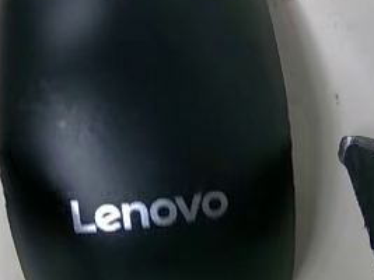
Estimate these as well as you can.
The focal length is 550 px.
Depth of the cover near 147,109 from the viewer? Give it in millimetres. Approximately 100 millimetres.
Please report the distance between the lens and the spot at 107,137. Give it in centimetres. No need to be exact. Approximately 10 centimetres.
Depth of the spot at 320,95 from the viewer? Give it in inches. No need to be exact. Approximately 5 inches.
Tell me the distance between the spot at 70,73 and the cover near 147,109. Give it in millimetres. Approximately 17 millimetres.
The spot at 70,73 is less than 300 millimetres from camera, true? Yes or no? Yes.
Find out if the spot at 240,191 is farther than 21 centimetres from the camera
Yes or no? No.
